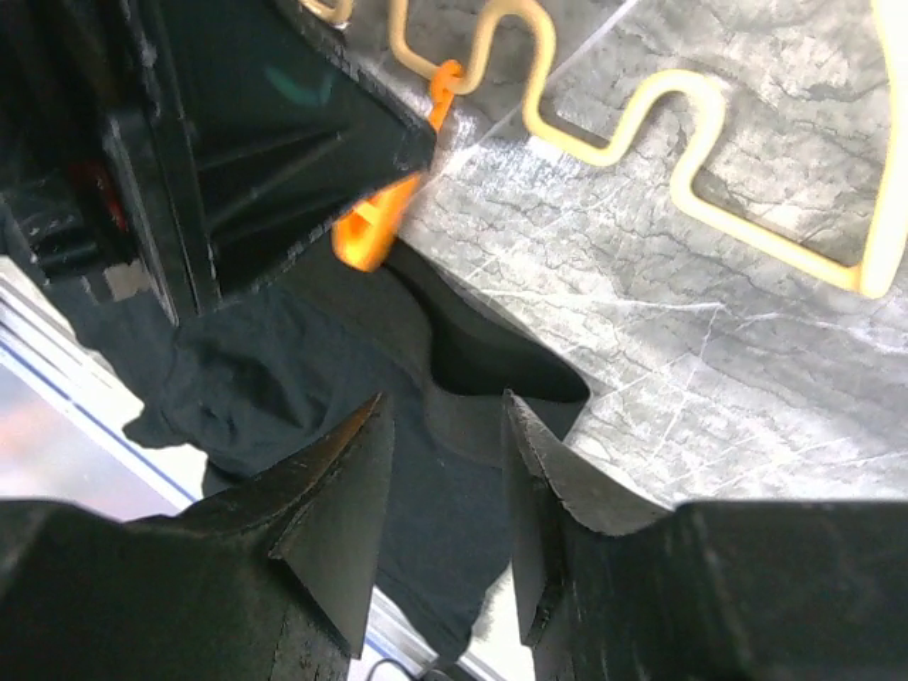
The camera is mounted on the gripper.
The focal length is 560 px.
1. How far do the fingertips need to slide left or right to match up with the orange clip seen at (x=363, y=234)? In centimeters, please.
Left 3.1 cm.
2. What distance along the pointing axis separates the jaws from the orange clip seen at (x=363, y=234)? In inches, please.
Roughly 2.8 in.
